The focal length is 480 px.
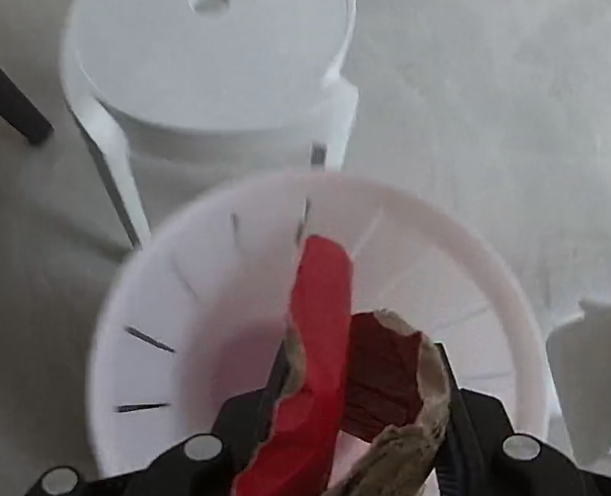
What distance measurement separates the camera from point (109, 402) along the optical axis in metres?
0.23

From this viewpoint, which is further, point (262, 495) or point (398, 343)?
point (398, 343)

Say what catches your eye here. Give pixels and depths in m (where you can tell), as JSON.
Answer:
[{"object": "torn paper bag", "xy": [361, 463]}, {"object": "white bin", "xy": [153, 285], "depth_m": 0.260}]

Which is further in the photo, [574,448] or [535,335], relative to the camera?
[574,448]

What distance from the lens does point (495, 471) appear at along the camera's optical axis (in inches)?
2.71

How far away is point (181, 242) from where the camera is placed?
26.0 cm

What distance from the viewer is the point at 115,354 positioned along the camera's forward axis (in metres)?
0.24

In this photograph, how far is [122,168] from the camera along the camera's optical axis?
1.370 feet

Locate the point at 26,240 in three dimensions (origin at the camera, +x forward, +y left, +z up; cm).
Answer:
(73.4, 49.0, 1.3)

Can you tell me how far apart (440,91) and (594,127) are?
40.0cm

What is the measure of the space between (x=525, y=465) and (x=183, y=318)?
0.29 m

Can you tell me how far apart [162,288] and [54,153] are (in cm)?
65.3

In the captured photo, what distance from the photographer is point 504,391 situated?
26.9 cm

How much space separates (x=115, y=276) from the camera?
743 millimetres

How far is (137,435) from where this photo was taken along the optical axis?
25.9 centimetres

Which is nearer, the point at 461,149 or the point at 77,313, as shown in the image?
the point at 77,313

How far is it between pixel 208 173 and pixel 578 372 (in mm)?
779

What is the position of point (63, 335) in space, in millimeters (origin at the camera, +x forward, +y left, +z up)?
(709, 402, -141)
